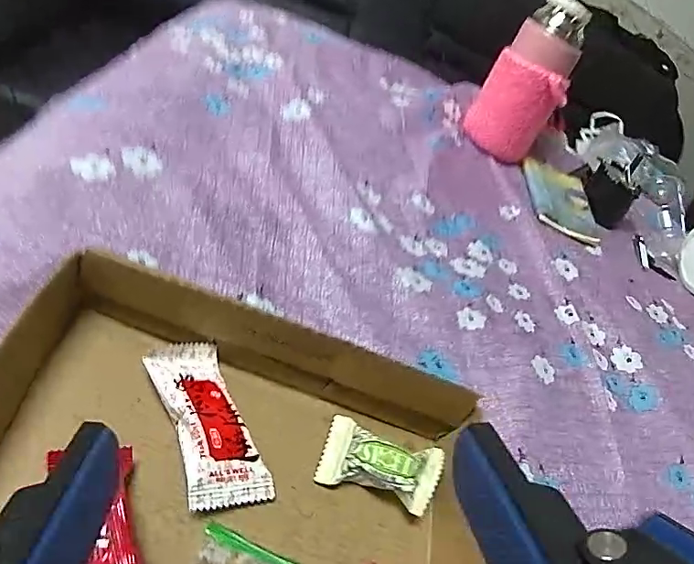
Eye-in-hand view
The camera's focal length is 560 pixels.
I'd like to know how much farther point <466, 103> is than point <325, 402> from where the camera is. approx. 352 mm
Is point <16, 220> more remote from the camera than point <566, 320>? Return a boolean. false
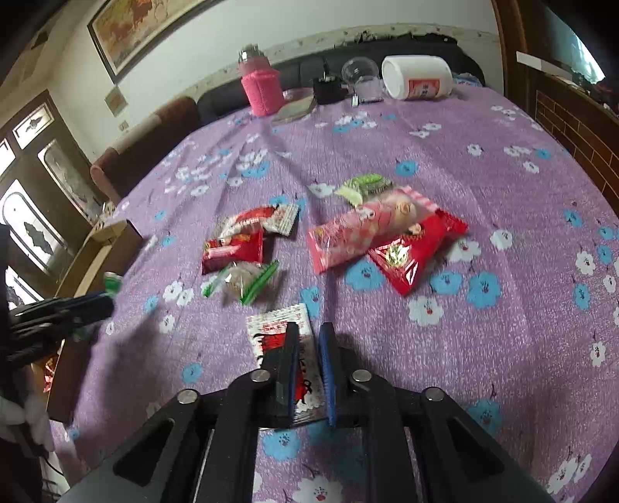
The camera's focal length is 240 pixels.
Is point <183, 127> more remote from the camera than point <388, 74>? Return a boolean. true
